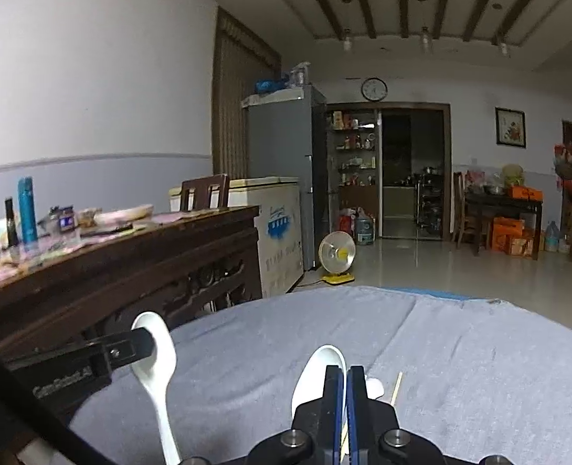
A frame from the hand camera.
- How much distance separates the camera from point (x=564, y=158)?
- 3.415 meters
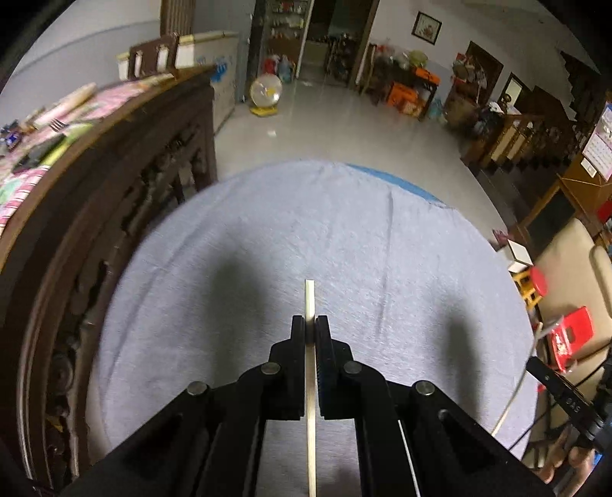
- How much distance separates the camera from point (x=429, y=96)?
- 2.717 meters
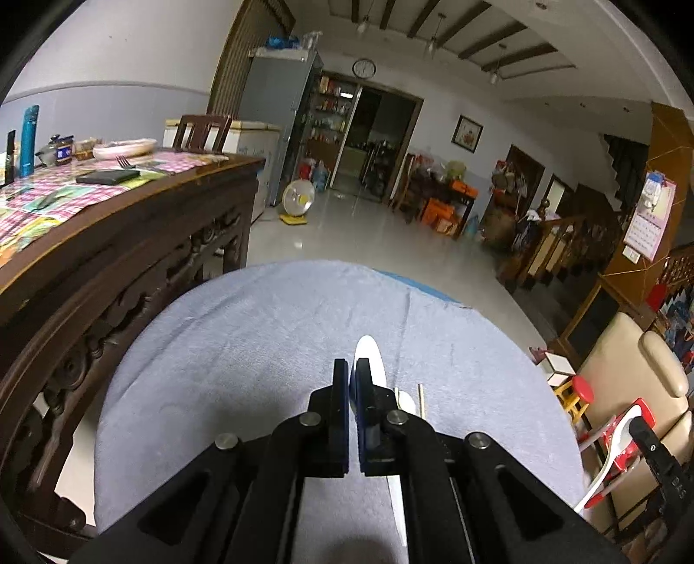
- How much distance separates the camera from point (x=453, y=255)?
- 3.248 meters
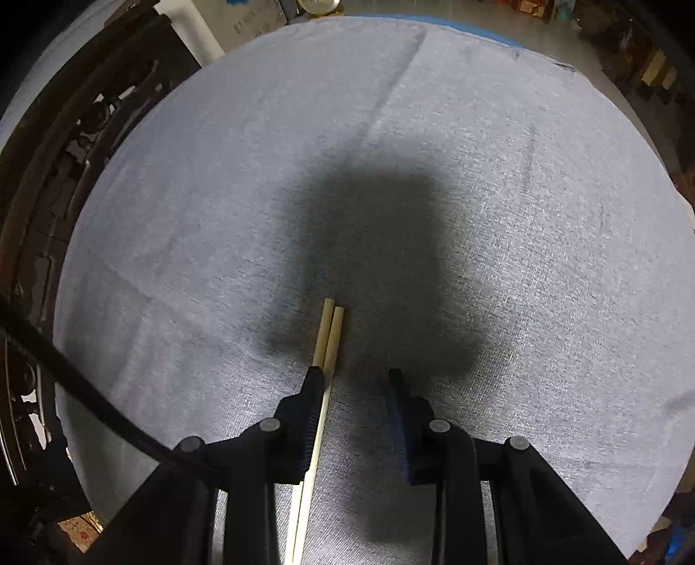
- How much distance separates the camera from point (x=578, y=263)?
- 0.112 meters
